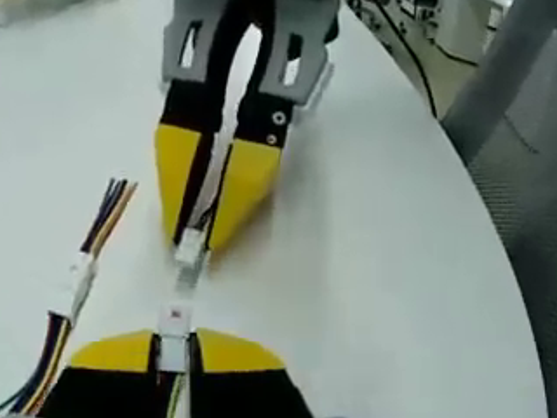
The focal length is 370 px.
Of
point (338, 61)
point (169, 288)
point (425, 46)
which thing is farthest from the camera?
point (425, 46)

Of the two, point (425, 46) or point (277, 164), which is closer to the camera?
point (277, 164)

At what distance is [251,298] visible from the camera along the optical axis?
0.514 ft

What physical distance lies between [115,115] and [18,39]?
0.307 metres

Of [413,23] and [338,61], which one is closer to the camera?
[338,61]

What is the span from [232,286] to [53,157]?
147 millimetres

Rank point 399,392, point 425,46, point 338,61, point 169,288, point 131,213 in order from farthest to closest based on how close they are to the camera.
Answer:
point 425,46, point 338,61, point 131,213, point 169,288, point 399,392

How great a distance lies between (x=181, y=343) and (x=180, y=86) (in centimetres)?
11.1

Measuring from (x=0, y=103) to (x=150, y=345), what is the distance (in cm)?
28.5

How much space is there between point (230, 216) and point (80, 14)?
52.2 cm

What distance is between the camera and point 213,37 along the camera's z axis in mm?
156

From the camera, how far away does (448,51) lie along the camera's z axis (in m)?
3.210

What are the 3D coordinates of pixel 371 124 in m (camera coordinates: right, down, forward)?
(0.077, -0.065, 0.286)

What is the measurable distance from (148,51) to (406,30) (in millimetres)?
4038

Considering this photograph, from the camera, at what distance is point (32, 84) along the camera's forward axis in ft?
0.905

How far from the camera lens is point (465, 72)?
2941mm

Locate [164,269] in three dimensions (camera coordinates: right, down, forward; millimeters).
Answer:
(-51, 28, 160)

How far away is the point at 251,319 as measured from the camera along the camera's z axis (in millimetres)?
149

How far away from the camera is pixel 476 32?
10.057ft

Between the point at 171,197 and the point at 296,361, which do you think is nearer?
the point at 296,361

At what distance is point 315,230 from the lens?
192 millimetres

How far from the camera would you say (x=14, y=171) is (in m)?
0.187

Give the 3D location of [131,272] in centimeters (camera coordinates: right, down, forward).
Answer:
(-6.5, 3.0, 15.5)
